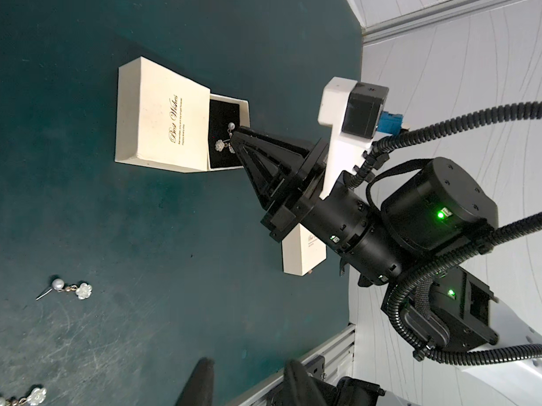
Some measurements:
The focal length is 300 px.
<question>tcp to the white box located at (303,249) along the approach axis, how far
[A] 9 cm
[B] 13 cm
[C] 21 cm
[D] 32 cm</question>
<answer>D</answer>
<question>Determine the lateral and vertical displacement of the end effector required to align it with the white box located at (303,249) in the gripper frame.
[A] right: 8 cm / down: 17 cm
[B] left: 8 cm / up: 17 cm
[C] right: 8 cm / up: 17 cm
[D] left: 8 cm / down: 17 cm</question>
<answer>A</answer>
